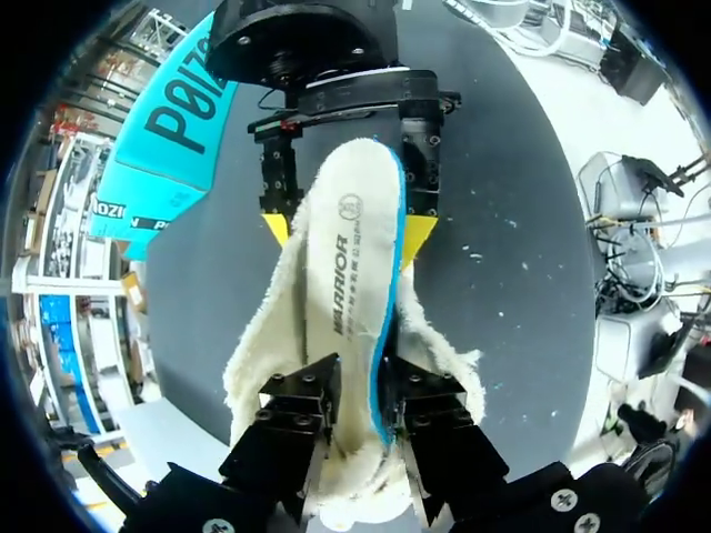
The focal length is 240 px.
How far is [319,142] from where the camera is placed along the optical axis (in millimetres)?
197

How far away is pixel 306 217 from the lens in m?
0.14

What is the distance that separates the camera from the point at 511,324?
0.14m

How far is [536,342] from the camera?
0.13m

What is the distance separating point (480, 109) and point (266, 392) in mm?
243

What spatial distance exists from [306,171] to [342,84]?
0.375 ft

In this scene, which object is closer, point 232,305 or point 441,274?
point 441,274

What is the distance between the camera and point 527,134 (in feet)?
0.44

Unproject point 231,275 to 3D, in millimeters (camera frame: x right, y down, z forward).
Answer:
(-141, 3, 226)

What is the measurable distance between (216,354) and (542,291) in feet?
1.10

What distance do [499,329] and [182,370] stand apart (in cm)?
41.8

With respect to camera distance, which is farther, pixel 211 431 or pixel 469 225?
pixel 211 431

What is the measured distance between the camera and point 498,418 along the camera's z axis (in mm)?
133

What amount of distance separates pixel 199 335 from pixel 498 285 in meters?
0.33

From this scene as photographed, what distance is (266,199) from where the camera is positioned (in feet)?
0.48

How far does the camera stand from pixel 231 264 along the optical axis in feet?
0.74

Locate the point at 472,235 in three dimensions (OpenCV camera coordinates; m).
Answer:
(0.077, -0.026, 0.150)

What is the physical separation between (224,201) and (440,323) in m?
0.27

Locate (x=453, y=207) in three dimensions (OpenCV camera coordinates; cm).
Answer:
(6.5, -4.7, 15.5)

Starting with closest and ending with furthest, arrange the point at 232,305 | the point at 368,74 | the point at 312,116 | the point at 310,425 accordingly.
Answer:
1. the point at 310,425
2. the point at 368,74
3. the point at 312,116
4. the point at 232,305

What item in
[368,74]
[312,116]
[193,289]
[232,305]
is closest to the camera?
[368,74]

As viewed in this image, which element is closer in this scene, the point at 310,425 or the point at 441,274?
the point at 310,425

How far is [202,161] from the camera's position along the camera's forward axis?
9.18 inches
